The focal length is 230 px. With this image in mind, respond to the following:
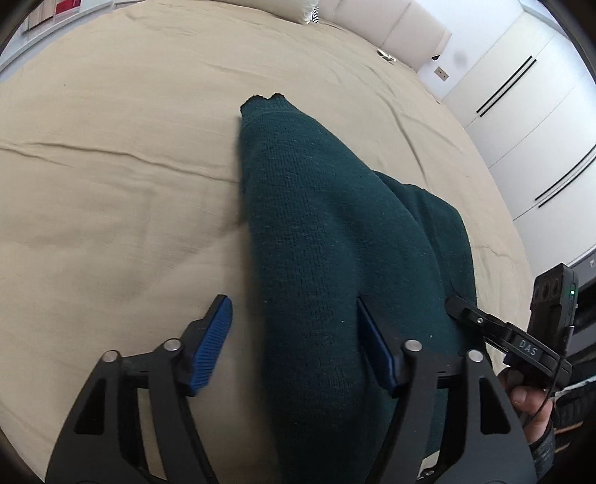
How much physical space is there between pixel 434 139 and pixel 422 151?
7.74 inches

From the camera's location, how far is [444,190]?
392 mm

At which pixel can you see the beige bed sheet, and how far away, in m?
[112,179], 0.153 m

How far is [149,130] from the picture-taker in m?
0.189

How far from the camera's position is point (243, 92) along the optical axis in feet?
0.893

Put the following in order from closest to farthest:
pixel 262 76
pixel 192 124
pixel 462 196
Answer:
pixel 192 124, pixel 262 76, pixel 462 196

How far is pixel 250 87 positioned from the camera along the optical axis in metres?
0.285

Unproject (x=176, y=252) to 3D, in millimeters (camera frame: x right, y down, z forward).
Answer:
(-85, 8, 157)

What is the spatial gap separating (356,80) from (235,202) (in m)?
0.560

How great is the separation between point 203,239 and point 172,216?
32 millimetres

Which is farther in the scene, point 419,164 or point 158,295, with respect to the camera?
point 419,164

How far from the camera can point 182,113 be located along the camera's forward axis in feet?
0.704

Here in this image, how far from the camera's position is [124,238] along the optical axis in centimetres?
14.2

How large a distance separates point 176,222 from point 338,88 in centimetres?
44.0

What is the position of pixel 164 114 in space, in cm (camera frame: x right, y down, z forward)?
(-14.4, -14.3, 20.5)

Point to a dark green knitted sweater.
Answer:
(328, 238)

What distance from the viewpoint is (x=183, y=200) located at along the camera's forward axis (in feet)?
0.572

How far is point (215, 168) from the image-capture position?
198 mm

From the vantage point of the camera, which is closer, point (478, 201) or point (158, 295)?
point (158, 295)
